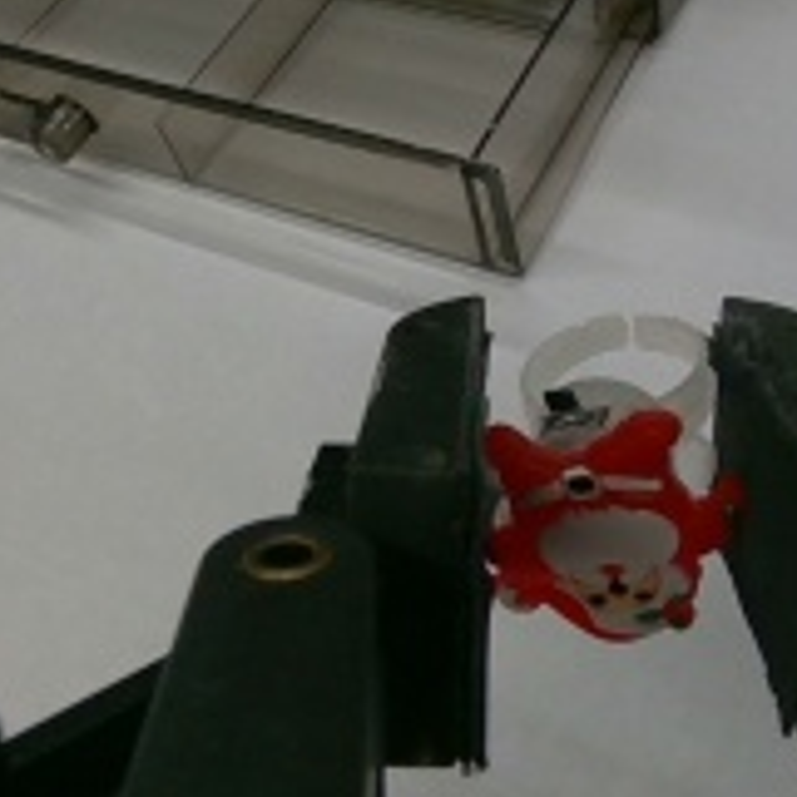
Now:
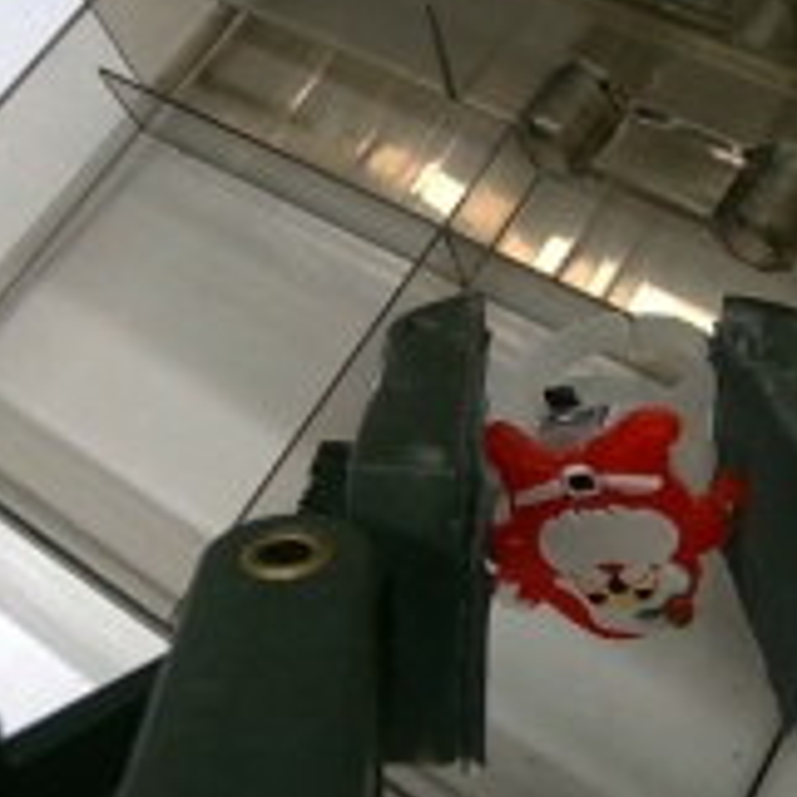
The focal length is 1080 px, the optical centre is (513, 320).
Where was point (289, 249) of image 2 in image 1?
out of view
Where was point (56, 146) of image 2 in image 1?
out of view
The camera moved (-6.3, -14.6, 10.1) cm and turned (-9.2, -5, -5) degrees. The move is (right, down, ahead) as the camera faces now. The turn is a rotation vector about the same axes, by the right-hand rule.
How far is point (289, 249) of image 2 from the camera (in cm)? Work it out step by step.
Same point in image 1: out of view, so can't triangulate
Depth by eye ≈ 18.2 cm
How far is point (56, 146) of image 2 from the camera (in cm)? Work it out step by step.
Same point in image 1: out of view, so can't triangulate
Depth by eye ≈ 18.1 cm
